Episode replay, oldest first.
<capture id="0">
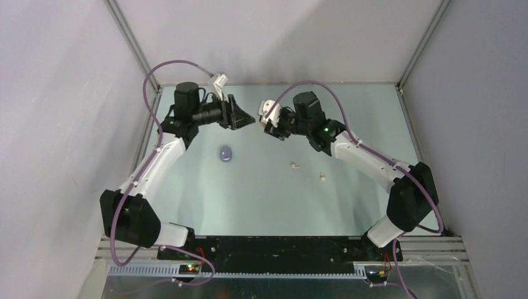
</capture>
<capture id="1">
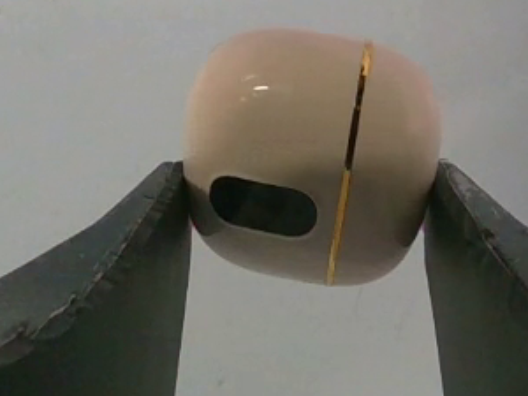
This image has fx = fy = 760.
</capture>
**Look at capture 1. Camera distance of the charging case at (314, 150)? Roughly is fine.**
Roughly 12 cm.

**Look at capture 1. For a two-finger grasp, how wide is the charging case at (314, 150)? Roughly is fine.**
Roughly 4 cm.

